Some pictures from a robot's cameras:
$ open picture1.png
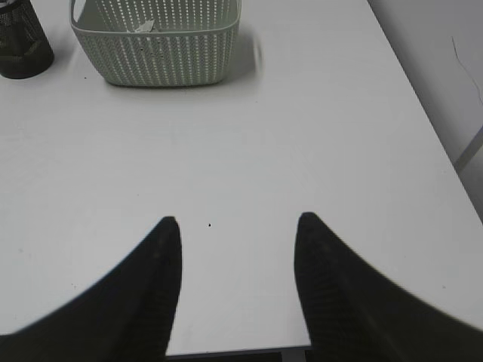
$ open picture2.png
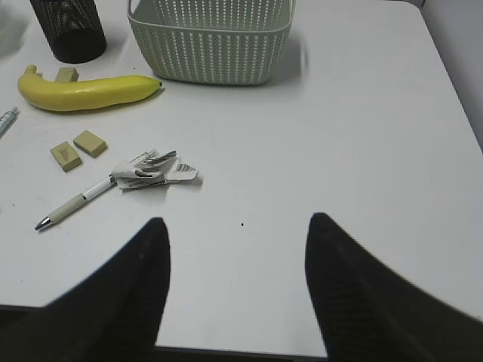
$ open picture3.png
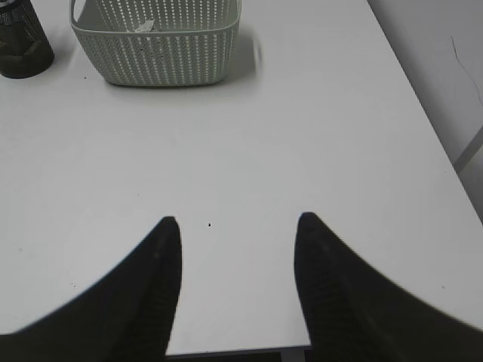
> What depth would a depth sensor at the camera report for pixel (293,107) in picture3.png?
The distance between the lens and pixel (293,107) in picture3.png is 18.6 inches.
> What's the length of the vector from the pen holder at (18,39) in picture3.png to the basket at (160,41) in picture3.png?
The direct distance between the pen holder at (18,39) in picture3.png and the basket at (160,41) in picture3.png works out to 7.8 inches.
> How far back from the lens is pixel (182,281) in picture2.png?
The z-distance from the camera to pixel (182,281) in picture2.png is 13.5 inches.
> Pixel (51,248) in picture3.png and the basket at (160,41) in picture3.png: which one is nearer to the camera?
Of pixel (51,248) in picture3.png and the basket at (160,41) in picture3.png, nearest the camera position is pixel (51,248) in picture3.png.
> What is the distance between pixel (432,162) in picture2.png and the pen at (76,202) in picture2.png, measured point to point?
Pixel (432,162) in picture2.png and the pen at (76,202) in picture2.png sit about 15.6 inches from each other.
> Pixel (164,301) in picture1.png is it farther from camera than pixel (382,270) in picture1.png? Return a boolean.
False
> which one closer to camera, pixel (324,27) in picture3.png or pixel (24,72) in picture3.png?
Of pixel (24,72) in picture3.png and pixel (324,27) in picture3.png, the one nearer the lens is pixel (24,72) in picture3.png.
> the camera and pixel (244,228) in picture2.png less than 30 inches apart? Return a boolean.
True
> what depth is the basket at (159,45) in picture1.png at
The range from the camera to the basket at (159,45) in picture1.png is 17.1 inches.
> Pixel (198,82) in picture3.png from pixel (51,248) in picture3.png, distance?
The real-world distance between pixel (198,82) in picture3.png and pixel (51,248) in picture3.png is approximately 10.4 inches.
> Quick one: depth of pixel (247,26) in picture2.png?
From where the picture was taken, pixel (247,26) in picture2.png is about 22.8 inches away.
